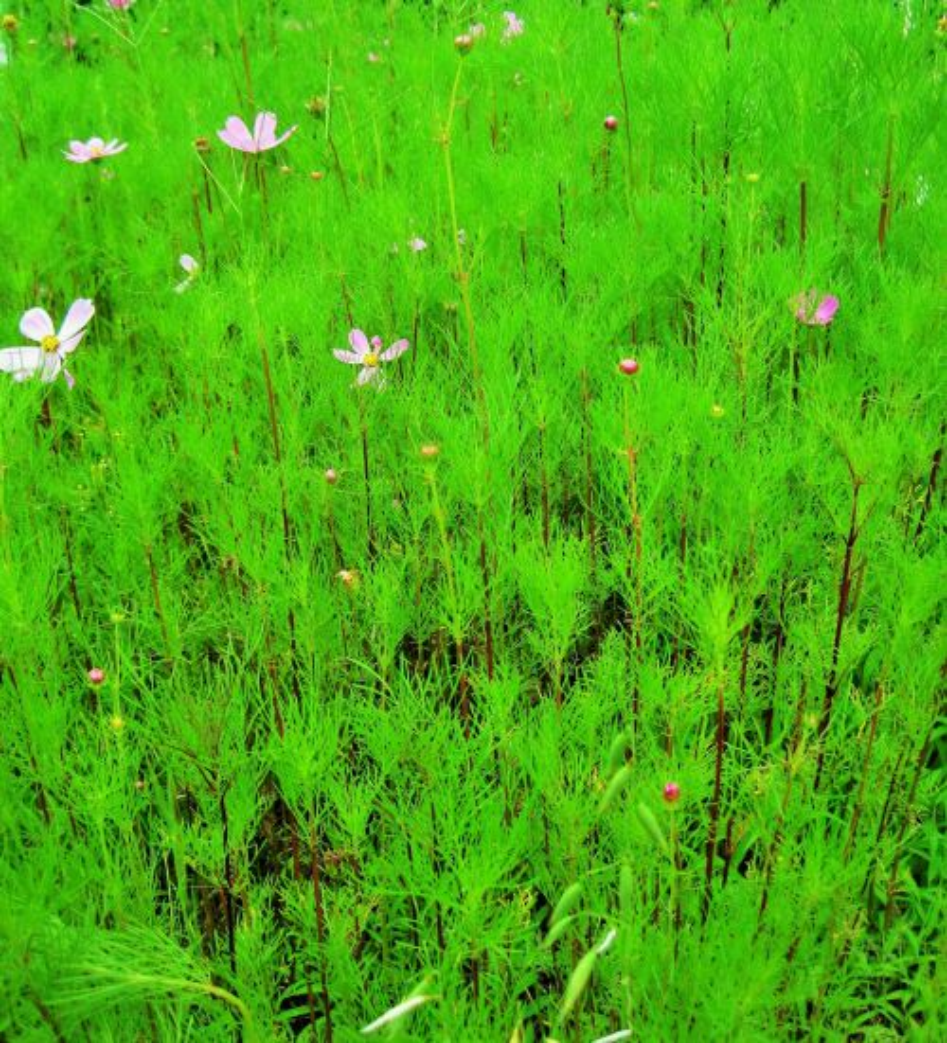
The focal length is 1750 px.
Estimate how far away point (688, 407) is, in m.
1.244
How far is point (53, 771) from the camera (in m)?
1.064
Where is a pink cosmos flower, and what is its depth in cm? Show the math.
Location: (256, 137)
Opposite edges: (218, 135), (296, 129)
Span in the image = √((296 - 218)² + (135 - 129)²) = 78 px
True span ≈ 7.3 cm
Distance from the camera = focal length · true span / span in the image = 1750 · 7.3 / 78 = 163.8 cm
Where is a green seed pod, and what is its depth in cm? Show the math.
Location: (578, 983)
Opposite edges: (559, 1023), (593, 949)
Span in the image = √((593 - 559)² + (1023 - 949)²) = 81 px
True span ≈ 4.1 cm
Distance from the camera = focal length · true span / span in the image = 1750 · 4.1 / 81 = 88.6 cm
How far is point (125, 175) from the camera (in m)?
1.749
